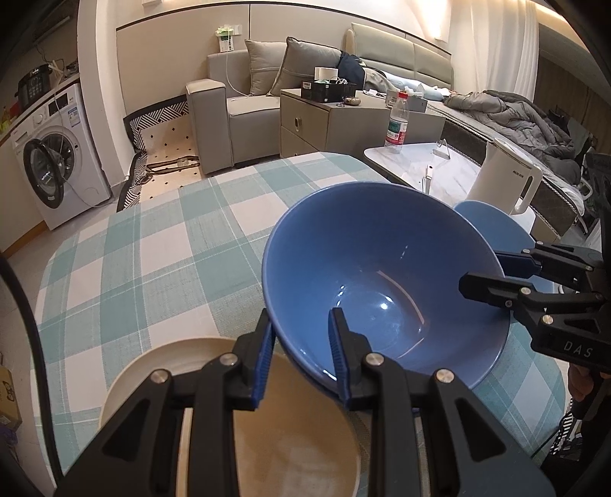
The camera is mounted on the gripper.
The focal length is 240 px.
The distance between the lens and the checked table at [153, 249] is 11.0 in.
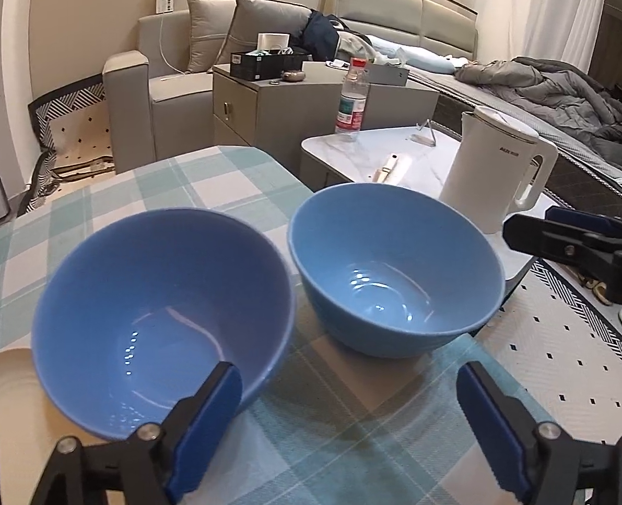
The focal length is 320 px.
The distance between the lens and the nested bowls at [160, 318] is 9.1 in.
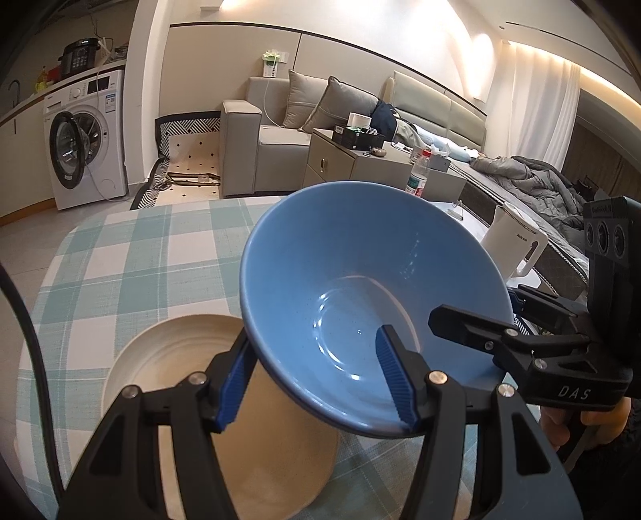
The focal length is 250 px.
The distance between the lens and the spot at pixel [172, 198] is 49.5 in.
